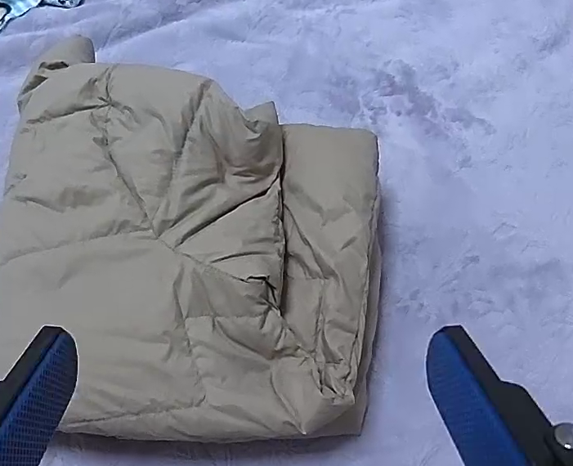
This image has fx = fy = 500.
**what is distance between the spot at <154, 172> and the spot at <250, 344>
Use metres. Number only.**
0.137

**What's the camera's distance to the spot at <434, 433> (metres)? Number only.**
0.350

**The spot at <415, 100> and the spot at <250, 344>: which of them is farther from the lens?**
spot at <415, 100>

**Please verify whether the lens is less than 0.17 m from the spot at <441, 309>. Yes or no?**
No

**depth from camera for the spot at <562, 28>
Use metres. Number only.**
0.537

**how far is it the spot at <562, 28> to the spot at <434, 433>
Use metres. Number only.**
0.507

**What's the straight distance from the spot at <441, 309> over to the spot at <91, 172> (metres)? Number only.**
0.292

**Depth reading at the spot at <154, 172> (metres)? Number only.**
0.346

